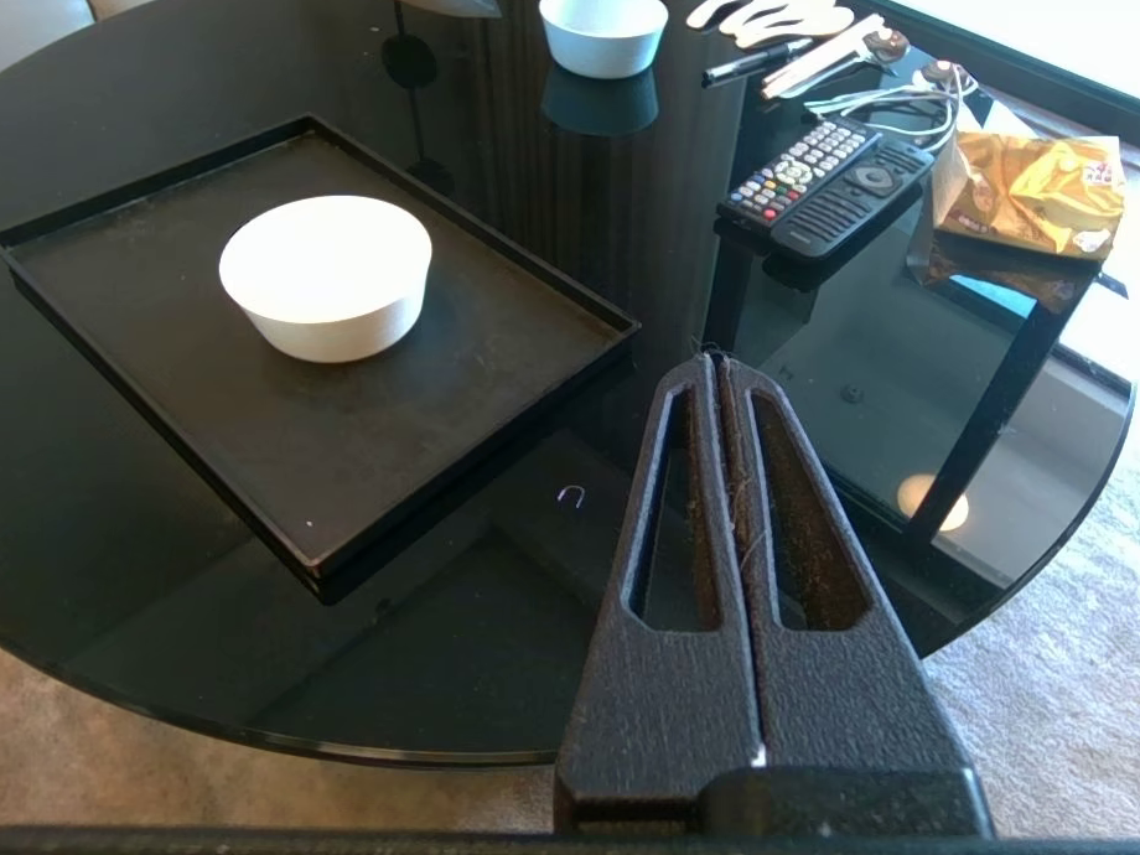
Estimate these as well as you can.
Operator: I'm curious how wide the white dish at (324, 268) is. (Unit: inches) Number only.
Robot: 4.5
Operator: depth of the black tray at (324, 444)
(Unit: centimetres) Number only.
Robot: 44.6
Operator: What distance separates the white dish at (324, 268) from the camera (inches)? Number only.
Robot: 19.1
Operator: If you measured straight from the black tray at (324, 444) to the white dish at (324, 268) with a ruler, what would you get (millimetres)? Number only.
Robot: 114
